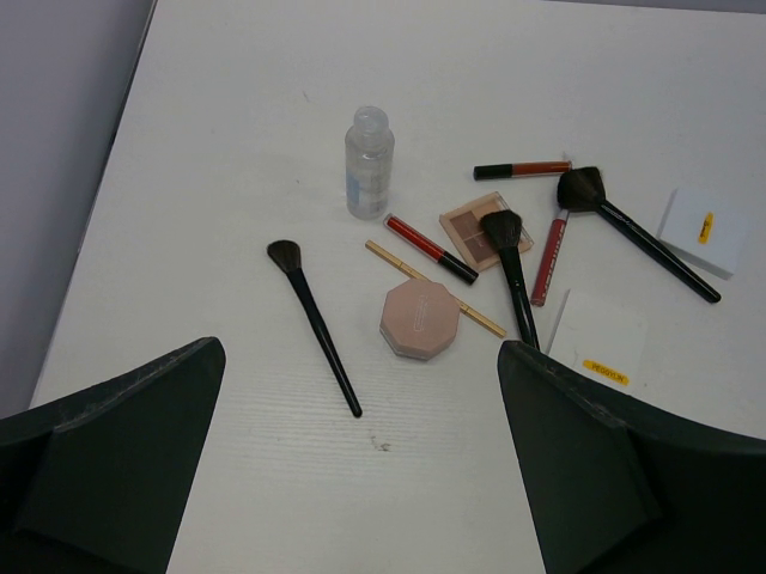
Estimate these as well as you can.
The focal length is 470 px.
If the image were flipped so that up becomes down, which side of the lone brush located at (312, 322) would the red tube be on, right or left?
right
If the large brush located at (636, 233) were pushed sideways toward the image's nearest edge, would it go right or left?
right
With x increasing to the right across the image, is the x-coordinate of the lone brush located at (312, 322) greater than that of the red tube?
no
